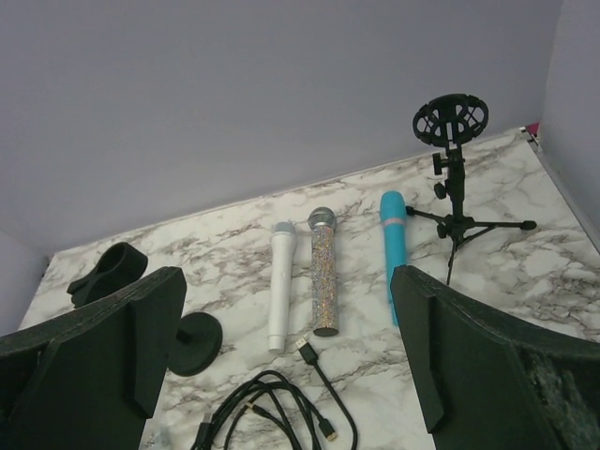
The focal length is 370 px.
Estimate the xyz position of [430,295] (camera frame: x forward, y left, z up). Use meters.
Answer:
(0.106, -0.037, -0.020)

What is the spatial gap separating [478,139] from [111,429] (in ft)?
2.474

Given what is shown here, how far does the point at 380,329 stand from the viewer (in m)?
0.545

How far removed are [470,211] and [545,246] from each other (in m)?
0.121

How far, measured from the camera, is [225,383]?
572mm

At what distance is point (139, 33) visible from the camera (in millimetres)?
542

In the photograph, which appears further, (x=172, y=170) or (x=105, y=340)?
(x=172, y=170)

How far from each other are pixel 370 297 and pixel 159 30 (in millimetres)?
515

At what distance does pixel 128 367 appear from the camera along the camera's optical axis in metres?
0.102

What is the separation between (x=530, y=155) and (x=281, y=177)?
0.465 metres

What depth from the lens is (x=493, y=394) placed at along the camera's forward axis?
0.234ft

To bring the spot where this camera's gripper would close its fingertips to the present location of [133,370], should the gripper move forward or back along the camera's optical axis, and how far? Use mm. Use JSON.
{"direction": "back", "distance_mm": 44}

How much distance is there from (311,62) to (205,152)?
27.1cm

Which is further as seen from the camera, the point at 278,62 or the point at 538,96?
the point at 538,96

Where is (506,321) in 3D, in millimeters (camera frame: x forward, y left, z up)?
(87, -49, -22)

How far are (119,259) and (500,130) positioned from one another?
69.4 cm

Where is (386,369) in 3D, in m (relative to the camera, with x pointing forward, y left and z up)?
(0.507, -0.116, -0.198)

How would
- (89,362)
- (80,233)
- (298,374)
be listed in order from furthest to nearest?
(80,233) → (298,374) → (89,362)

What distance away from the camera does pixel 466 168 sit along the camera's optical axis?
2.204 ft

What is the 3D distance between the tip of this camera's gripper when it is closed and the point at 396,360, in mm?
421

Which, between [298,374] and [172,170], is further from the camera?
[172,170]

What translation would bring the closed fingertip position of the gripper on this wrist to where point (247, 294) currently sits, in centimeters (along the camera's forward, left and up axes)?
(51.3, 9.4, -10.2)

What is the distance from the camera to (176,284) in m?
0.140

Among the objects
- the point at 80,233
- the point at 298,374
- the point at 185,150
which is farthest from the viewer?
the point at 80,233

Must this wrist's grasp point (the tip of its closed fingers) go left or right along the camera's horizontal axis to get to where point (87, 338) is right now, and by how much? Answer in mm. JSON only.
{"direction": "left", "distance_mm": 43}

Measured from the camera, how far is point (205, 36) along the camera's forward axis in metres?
0.548

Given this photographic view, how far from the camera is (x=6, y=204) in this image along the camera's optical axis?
0.815 metres
